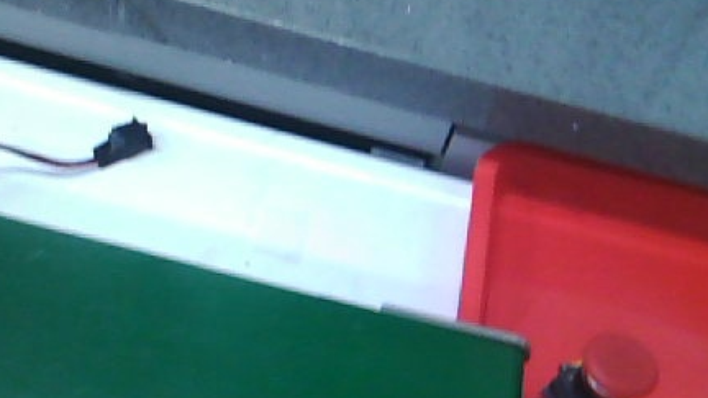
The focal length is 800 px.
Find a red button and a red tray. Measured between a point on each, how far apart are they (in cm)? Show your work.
Red button: pixel (621, 372), depth ≈ 39.7 cm
Red tray: pixel (585, 249), depth ≈ 53.6 cm
Gap across the image ≈ 7.4 cm
Depth gap = 53.6 − 39.7 = 13.9 cm
Total distance = √(gap across the image² + depth gap²) = √(7.4² + 13.9²) = 15.7 cm
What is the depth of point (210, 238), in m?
0.503
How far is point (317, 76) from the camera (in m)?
0.499
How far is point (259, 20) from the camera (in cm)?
47.6
